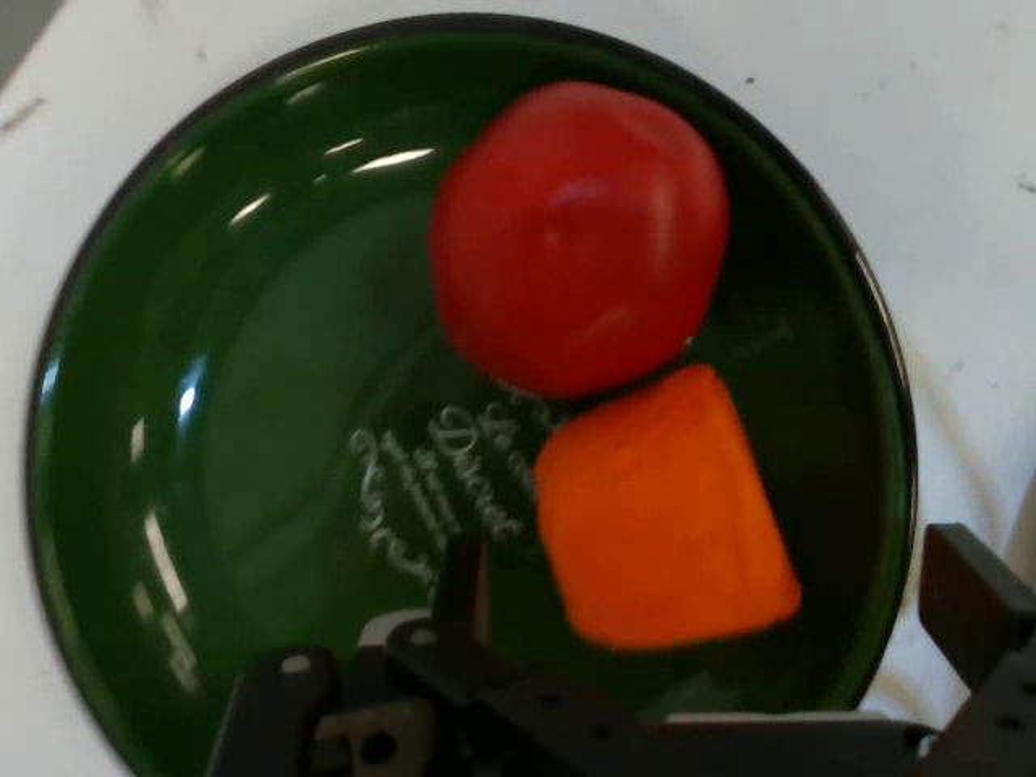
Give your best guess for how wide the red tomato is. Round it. ~0.06 meters.
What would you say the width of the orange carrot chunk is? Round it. ~0.05 meters.
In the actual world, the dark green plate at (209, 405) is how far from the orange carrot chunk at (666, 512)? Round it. ~0.14 meters.
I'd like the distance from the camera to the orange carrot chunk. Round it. ~0.21 meters.
